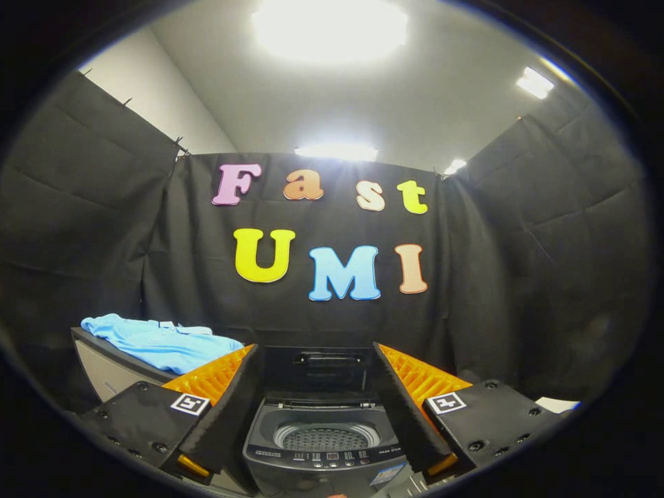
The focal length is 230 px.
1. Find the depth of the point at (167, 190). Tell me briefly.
Roughly 103.5 centimeters from the viewpoint.
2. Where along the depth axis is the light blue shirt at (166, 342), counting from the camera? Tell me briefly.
Looks like 33.9 centimeters.
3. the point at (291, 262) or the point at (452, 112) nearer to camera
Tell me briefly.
Should be the point at (291, 262).
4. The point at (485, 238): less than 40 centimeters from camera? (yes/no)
No.
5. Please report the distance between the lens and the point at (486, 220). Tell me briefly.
Depth: 99.2 centimeters.
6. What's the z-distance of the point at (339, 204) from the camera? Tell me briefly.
Looks like 124.1 centimeters.
